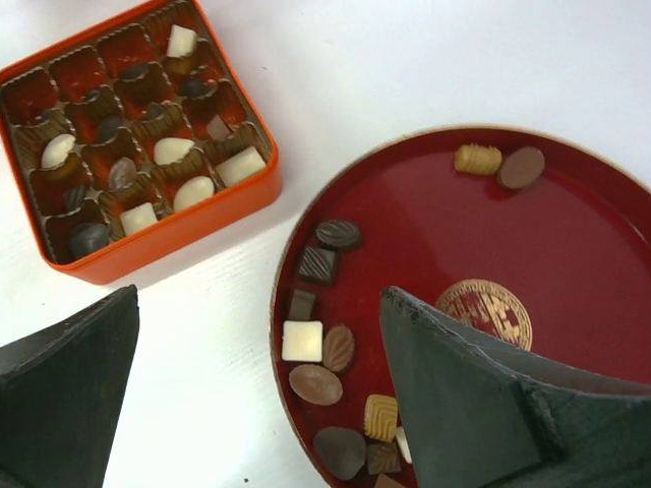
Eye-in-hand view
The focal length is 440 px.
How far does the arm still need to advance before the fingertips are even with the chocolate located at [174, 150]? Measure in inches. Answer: Roughly 8in ahead of the tips.
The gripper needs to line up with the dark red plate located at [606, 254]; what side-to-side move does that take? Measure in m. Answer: Something like 0.25m to the right.
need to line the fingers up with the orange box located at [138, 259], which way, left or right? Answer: My answer: left.
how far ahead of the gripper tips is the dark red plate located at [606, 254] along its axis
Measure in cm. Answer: About 12cm, forward only.
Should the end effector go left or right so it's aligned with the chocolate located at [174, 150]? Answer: I'd say left.
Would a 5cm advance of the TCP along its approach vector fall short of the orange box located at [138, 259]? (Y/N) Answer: Y.
